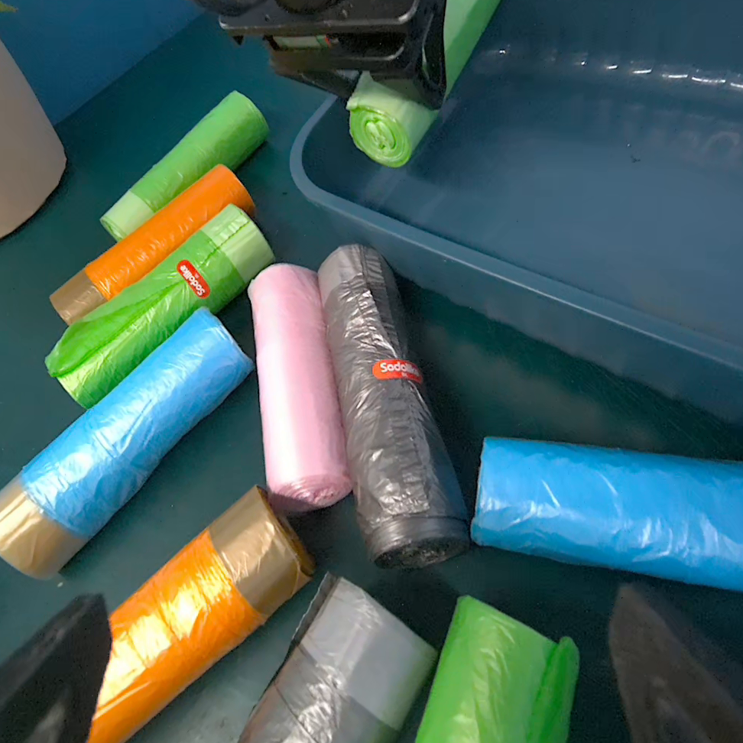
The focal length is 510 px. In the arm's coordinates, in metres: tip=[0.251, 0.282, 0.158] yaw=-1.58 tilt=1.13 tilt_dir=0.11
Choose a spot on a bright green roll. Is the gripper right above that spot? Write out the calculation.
Bright green roll: pixel (486, 705)
Spot straight below the gripper: (431, 700)
Offset right in the picture ≈ 0.019 m
Offset up in the picture ≈ -0.002 m
Picture right, in the arm's axes = (cos(yaw), sin(yaw)) = (cos(-1.58), sin(-1.58)) = (-0.009, -1.000)
Picture up, in the arm's axes = (-sin(yaw), cos(yaw)) = (1.000, -0.009)
Move = offset right · picture right + offset up · picture up = 0.019 · (-0.009, -1.000) + (-0.002) · (1.000, -0.009) = (-0.002, -0.019) m
New position = tip + move = (0.251, 0.282) + (-0.002, -0.019) = (0.249, 0.263) m
Length of the move = √((-0.002)² + (-0.019)²) = 0.019 m
Lined up (within 0.02 m)? 0.019 < 0.02, so yes
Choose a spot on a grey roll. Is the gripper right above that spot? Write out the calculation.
Grey roll: pixel (320, 705)
Spot straight below the gripper: (431, 700)
Offset right in the picture ≈ -0.038 m
Offset up in the picture ≈ -0.001 m
Picture right, in the arm's axes = (cos(yaw), sin(yaw)) = (cos(-1.58), sin(-1.58)) = (-0.009, -1.000)
Picture up, in the arm's axes = (-sin(yaw), cos(yaw)) = (1.000, -0.009)
Move = offset right · picture right + offset up · picture up = -0.038 · (-0.009, -1.000) + (-0.001) · (1.000, -0.009) = (-0.001, 0.038) m
New position = tip + move = (0.251, 0.282) + (-0.001, 0.038) = (0.250, 0.320) m
Length of the move = √((-0.001)² + 0.038²) = 0.038 m
Lined up (within 0.02 m)? 0.038 ≥ 0.02, so no
